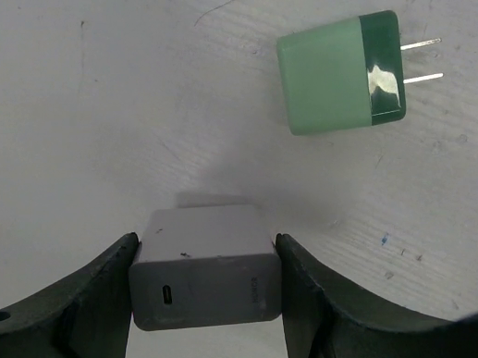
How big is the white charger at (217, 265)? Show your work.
Physical span ≈ 5.2 cm
Edges: (129, 272), (280, 260)
Span in pixels = √((280 - 129)² + (272 - 260)²) = 151 px
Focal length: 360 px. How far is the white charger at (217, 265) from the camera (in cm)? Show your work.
Distance from the camera = focal length · physical span / span in pixels = 360 · 5.2 / 151 = 12.4 cm
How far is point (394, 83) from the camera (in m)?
0.13
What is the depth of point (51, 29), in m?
0.19
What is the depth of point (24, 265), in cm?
23.2
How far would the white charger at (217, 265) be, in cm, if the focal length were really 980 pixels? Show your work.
Distance from the camera = focal length · physical span / span in pixels = 980 · 5.2 / 151 = 33.7 cm
